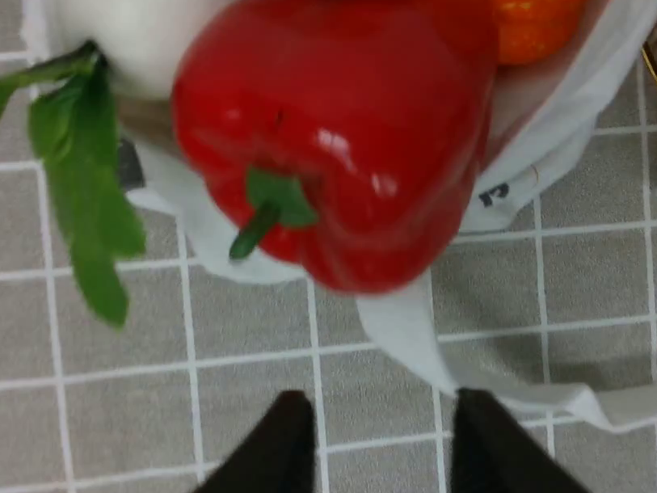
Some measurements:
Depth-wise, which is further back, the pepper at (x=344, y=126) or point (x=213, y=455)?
Point (x=213, y=455)
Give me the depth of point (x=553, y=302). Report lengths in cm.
~29.8 cm
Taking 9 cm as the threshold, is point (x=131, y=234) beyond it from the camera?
Yes
